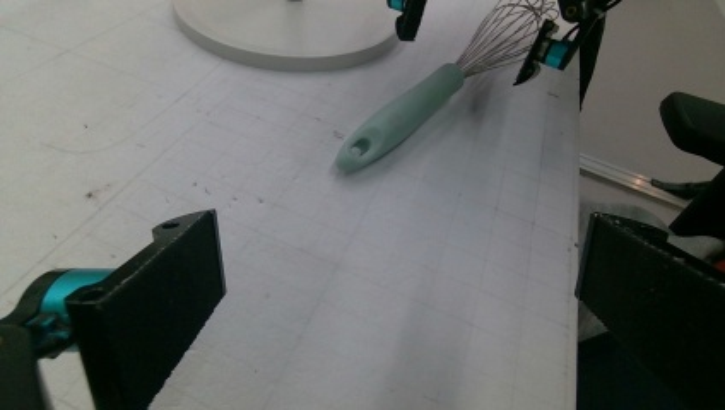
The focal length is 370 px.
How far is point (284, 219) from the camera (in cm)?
20.3
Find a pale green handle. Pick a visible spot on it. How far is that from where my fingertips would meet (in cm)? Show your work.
Where the fingertips would meet: at (394, 229), depth ≈ 11.4 cm
Pale green handle: at (389, 127), depth ≈ 23.0 cm
Forward = object depth − fingertip depth = 23.0 − 11.4 = 11.6 cm
Right of the fingertips ≈ 0.7 cm
Down from the fingertips ≈ -5.6 cm
Distance = √(forward² + right² + down²) = √(11.6² + 0.7² + (-5.6)²) = 12.9 cm
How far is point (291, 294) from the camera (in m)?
0.177
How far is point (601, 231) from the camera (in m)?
0.080
